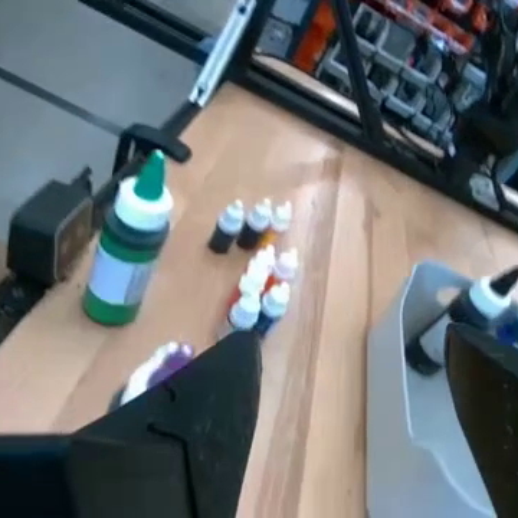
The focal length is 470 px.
The arm's lateral step to align the jaws with the black-tipped bottle at x=478, y=307 is 0.112 metres right.
The approach depth from the fingertips to the black-tipped bottle at x=478, y=307 is about 0.214 metres.
